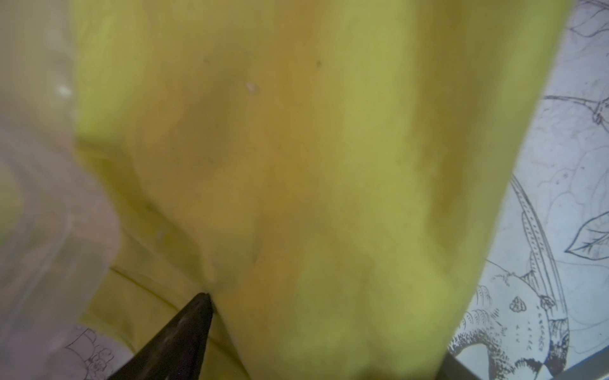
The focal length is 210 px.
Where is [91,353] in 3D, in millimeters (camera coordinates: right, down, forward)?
(-144, 112, 151)

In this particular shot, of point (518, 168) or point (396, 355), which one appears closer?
point (396, 355)

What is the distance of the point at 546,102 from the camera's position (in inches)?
4.58

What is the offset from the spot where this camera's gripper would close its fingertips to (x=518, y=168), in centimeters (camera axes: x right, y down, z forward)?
(12.6, -6.0, 2.5)

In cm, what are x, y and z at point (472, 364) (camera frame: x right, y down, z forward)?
(10.5, 9.8, 12.5)

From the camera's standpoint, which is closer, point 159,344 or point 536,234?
point 159,344

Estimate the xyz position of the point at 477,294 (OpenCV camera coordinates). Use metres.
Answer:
(0.106, 0.059, 0.124)

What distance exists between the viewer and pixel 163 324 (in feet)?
0.465

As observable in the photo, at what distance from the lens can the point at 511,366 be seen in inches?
4.85

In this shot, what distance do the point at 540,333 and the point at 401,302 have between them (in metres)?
0.118

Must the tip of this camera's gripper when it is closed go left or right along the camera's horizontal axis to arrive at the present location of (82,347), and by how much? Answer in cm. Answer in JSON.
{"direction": "left", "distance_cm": 15.1}

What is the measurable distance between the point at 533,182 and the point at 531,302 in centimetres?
6.4

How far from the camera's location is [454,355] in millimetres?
126

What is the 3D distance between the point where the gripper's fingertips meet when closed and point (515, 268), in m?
0.129

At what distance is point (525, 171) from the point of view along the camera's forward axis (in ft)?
0.393

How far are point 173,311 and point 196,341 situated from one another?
0.077 metres

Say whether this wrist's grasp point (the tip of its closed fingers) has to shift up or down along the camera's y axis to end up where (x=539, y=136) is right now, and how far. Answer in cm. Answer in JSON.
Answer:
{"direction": "up", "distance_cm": 7.7}

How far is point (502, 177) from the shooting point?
0.120 meters

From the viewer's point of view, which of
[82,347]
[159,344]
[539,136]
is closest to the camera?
[159,344]

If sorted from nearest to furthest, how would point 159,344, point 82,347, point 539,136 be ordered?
1. point 159,344
2. point 539,136
3. point 82,347

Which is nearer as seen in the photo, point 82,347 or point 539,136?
point 539,136

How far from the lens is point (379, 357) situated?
3.08 inches

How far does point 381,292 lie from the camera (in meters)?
0.087

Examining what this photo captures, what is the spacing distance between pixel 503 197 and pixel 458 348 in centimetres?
8.7

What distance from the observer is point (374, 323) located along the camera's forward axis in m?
0.080

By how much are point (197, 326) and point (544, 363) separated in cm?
18.9

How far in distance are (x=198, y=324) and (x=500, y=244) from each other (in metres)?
0.161
